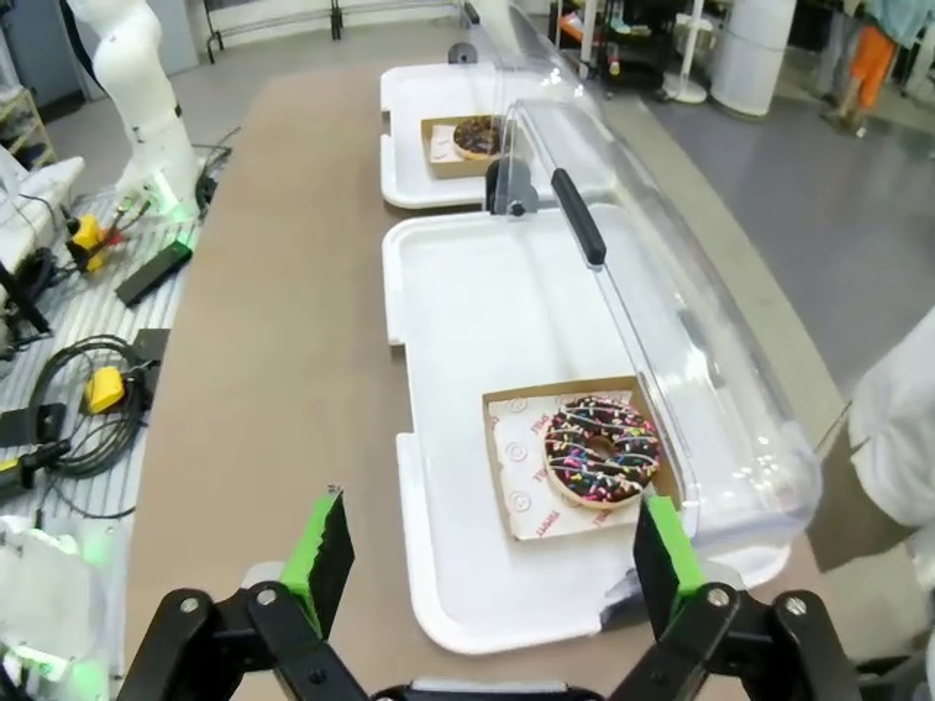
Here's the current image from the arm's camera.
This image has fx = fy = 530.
The white tray at <488, 292> is the target; the vertical direction the sprinkled donut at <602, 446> needs to travel in the image is up.
the on-screen vertical direction for getting the cardboard box at <533, 510> to the white tray at <488, 292> is up
